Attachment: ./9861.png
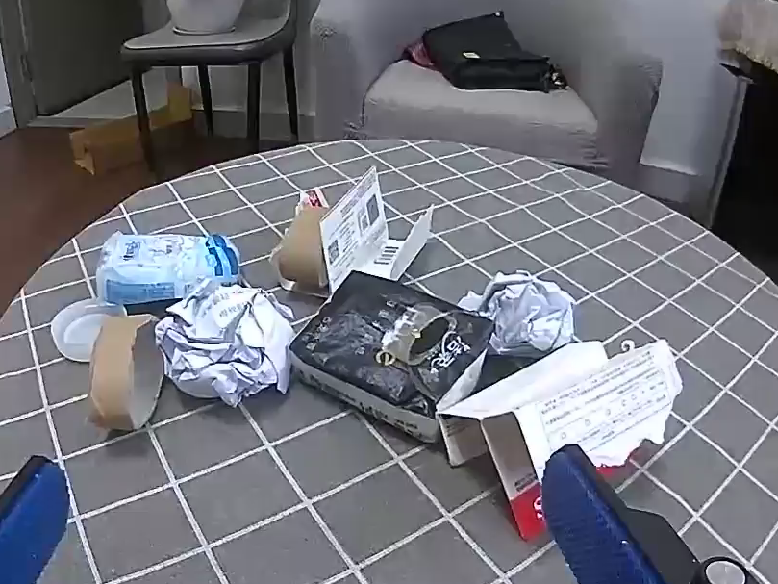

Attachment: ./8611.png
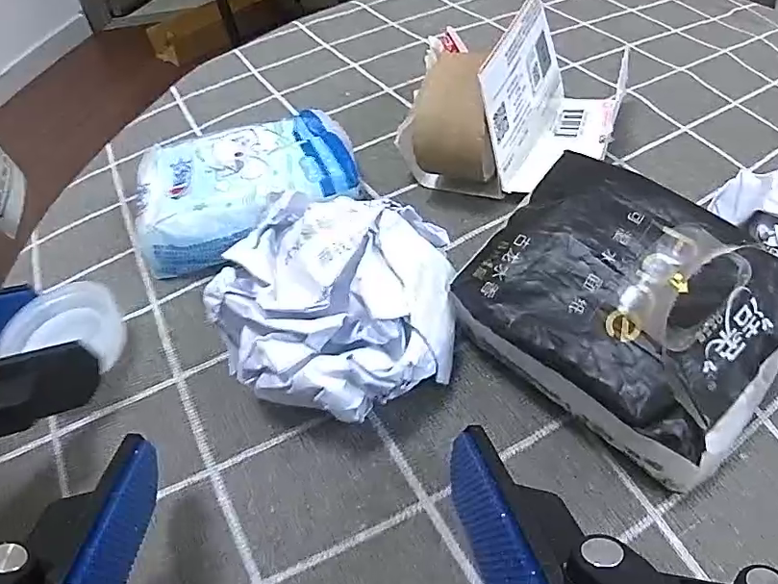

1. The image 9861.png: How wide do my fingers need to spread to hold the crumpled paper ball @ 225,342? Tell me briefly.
5.6 centimeters or so.
